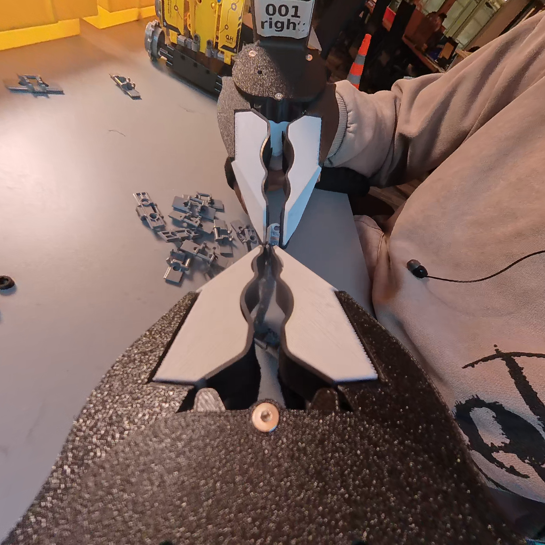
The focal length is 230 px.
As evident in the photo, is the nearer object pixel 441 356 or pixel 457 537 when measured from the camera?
pixel 457 537

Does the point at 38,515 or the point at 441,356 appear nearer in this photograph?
the point at 38,515

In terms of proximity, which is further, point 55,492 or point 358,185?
point 358,185

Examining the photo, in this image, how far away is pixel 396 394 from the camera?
0.199 feet

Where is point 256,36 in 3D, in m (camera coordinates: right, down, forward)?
(-0.012, -0.182, 0.176)

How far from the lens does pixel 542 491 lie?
5.93 inches

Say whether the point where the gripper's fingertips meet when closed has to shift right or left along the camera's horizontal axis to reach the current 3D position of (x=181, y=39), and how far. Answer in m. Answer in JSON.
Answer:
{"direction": "left", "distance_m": 0.112}

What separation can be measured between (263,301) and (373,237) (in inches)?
8.79

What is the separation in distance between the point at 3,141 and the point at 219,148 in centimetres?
18.3

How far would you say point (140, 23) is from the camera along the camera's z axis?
0.345 m

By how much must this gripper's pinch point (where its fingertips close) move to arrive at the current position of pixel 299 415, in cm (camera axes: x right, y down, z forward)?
(0.6, 4.7, -10.0)

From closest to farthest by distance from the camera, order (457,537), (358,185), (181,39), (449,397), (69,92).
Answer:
(457,537), (449,397), (69,92), (181,39), (358,185)

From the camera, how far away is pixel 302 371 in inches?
2.71

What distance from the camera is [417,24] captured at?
2.654 metres

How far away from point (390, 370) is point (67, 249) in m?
0.200

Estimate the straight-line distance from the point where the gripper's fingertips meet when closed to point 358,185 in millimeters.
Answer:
287

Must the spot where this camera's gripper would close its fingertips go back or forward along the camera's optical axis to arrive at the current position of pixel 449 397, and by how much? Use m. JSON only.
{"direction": "forward", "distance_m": 0.032}

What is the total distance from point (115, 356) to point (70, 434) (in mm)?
39

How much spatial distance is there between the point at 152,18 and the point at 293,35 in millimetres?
367

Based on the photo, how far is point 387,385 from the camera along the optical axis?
0.207 ft

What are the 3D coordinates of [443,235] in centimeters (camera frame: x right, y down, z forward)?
(17.5, -3.8, 23.4)

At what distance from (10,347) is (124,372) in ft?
0.366

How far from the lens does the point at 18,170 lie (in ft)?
0.544

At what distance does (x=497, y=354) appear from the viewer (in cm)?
17.0

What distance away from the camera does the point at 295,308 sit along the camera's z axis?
89mm

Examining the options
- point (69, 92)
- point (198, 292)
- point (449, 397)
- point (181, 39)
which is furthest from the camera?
point (181, 39)

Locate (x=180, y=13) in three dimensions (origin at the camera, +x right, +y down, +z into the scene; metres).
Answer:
(-0.106, -0.297, 0.263)
